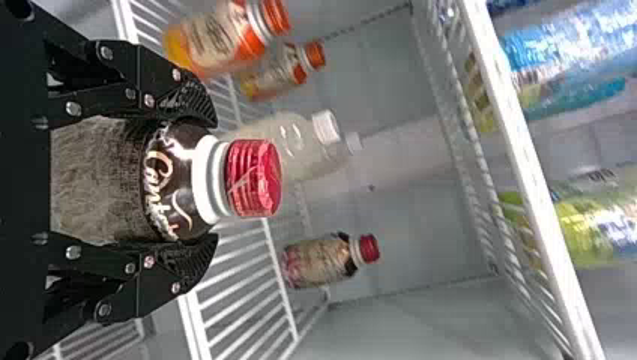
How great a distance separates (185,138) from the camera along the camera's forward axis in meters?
0.151

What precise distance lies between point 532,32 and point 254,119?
37.3 centimetres

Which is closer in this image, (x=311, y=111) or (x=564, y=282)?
(x=564, y=282)

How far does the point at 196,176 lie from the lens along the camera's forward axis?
151 millimetres

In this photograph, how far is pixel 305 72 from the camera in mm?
468

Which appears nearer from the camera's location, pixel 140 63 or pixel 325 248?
pixel 140 63

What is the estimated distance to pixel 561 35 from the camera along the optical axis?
24.4cm

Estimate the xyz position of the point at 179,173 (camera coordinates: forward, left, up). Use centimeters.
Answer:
(14.6, 6.5, 0.2)

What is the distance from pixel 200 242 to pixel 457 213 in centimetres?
47.2

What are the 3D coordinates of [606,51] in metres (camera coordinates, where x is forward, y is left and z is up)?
(0.237, -0.206, 0.093)

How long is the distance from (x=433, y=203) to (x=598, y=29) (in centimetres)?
35.1

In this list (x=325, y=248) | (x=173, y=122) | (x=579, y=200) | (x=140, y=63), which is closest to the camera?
(x=140, y=63)

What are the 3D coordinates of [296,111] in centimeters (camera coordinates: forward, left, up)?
(61.8, 5.1, 12.7)

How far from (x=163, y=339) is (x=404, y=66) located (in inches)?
27.04

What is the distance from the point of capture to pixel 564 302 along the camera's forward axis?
202 millimetres

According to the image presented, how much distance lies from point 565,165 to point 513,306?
0.259 meters

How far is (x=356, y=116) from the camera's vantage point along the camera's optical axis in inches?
23.13

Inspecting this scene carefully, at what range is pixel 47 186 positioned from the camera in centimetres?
8.4

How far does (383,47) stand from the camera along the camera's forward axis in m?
0.569

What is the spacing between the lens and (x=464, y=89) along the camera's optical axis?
36.4cm

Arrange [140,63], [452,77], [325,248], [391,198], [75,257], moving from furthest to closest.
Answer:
[391,198] > [325,248] > [452,77] > [140,63] > [75,257]

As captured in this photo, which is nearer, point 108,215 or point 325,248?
point 108,215

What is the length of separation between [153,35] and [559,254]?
16.40 inches
